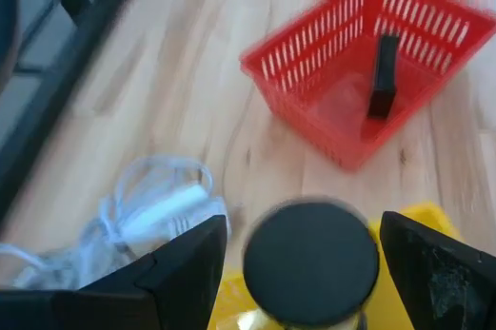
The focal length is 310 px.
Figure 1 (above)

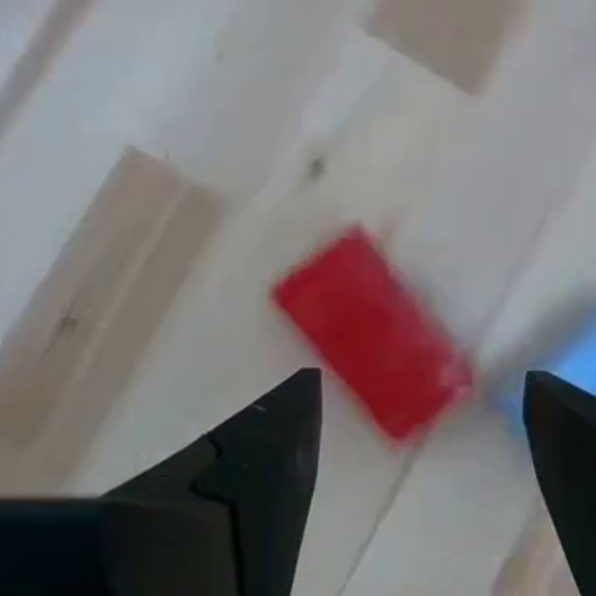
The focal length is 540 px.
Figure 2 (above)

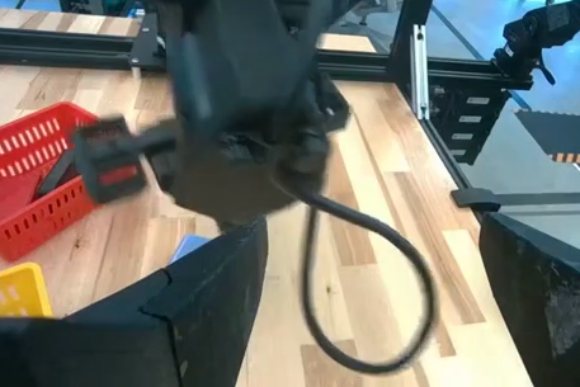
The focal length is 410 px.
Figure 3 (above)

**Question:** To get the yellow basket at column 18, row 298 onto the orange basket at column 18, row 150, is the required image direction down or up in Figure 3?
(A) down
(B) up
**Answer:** (B) up

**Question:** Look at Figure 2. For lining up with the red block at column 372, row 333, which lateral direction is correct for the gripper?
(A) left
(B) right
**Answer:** (A) left

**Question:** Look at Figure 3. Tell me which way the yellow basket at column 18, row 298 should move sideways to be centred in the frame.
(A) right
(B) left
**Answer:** (A) right

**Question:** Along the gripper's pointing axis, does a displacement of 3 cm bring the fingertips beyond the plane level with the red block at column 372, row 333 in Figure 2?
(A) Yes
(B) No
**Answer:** (B) No

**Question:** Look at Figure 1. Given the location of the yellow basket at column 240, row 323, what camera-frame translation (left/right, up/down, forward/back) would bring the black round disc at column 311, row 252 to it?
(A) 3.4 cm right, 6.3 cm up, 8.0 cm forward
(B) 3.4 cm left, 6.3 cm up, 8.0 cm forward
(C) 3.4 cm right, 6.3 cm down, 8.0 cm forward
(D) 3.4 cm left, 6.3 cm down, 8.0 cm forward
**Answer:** (D) 3.4 cm left, 6.3 cm down, 8.0 cm forward

